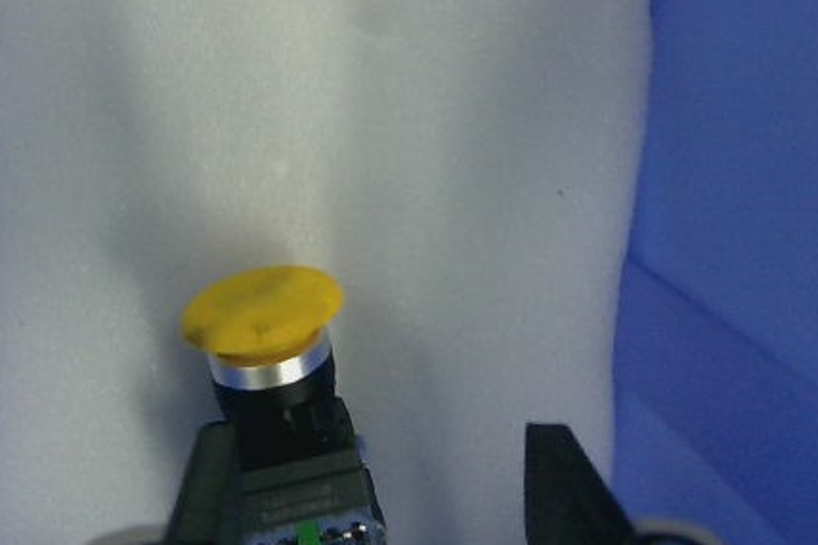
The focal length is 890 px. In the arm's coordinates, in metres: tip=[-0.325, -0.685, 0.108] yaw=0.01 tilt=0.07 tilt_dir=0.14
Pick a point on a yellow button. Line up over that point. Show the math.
Yellow button: at (258, 316)
Going straight down, the gripper lands at: (339, 340)
Gap right in the picture ≈ -0.022 m
Gap up in the picture ≈ 0.016 m
Picture right, in the arm's axes = (cos(yaw), sin(yaw)) = (cos(0.01), sin(0.01)) = (1.000, 0.010)
Picture up, in the arm's axes = (-sin(yaw), cos(yaw)) = (-0.010, 1.000)
Move = gap right × picture right + gap up × picture up = -0.022 × (1.000, 0.010) + 0.016 × (-0.010, 1.000) = (-0.022, 0.016) m
Goal = tip + move = (-0.325, -0.685) + (-0.022, 0.016) = (-0.347, -0.669) m
Distance to move = √((-0.022)² + 0.016²) = 0.027 m
Lined up before the move (within 0.02 m)? 0.027 ≥ 0.02, so no
